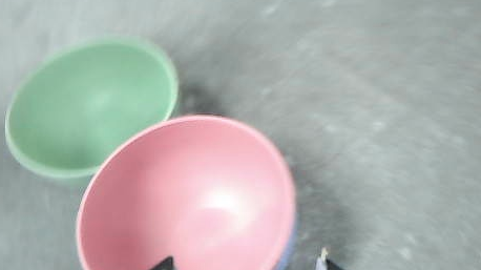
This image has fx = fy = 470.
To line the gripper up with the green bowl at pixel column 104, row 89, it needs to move 140 millimeters to the left.
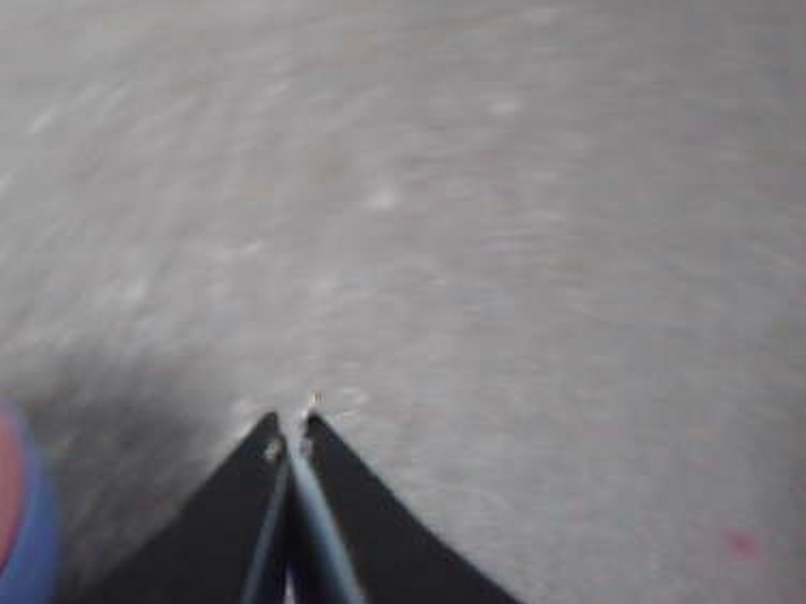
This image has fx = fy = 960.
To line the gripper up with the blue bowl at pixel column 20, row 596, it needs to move 100 millimeters to the left.
